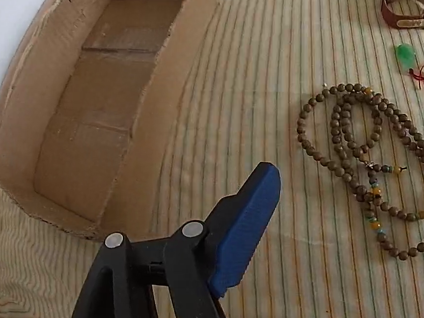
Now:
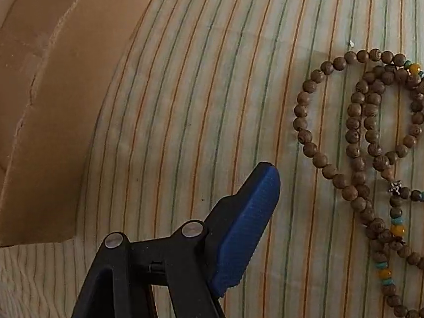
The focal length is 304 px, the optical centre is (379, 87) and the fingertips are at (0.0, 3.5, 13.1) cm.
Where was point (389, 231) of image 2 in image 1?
[370, 193]
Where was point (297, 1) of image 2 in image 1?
[285, 65]
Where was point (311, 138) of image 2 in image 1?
[310, 144]
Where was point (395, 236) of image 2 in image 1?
[375, 195]
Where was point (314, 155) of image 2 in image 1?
[313, 153]
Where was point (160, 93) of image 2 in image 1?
[207, 138]
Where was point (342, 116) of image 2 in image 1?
[327, 128]
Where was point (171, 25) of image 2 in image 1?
[205, 94]
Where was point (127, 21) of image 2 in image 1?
[174, 96]
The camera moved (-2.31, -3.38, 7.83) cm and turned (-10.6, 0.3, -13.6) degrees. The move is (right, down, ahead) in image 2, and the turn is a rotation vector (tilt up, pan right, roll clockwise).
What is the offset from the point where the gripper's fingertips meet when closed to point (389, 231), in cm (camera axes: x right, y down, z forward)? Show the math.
In image 1: (370, 193)
Lens distortion: large, but it mostly cancels out here
With the camera's turn undone = (370, 193) rotated by (10.6, -0.3, 13.6) degrees = (352, 129)
Shift in y = 129 - 231 = -102 px
Pixels from centre = 129 - 87 = 42 px
Depth = (focal length * move down - pixels from centre * move ahead) / shift = (304 * (-3.38) - 42 * 7.83) / (-102) = (-1027.52 - 328.86) / (-102) = -1356.38 / (-102) = 13.3 cm
Right of the camera ≈ 0.5 cm
Down from the camera ≈ 6.9 cm
Offset = (right, down, depth) - fingertips = (0.5, 6.9, 13.3) - (0.0, 3.5, 13.1) = (0.5, 3.4, 0.2) cm
Would closing now pinch that exact spot? no
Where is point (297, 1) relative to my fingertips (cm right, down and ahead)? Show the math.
In image 1: (285, 65)
Lens distortion: too large to triangulate
Depth ≈ 16.0 cm
Right of the camera ≈ -4.6 cm
Down from the camera ≈ -4.8 cm
Offset = (right, down, depth) - fingertips = (-4.6, -4.8, 16.0) - (0.0, 3.5, 13.1) = (-4.6, -8.3, 2.9) cm
Would closing now pinch that exact spot? no
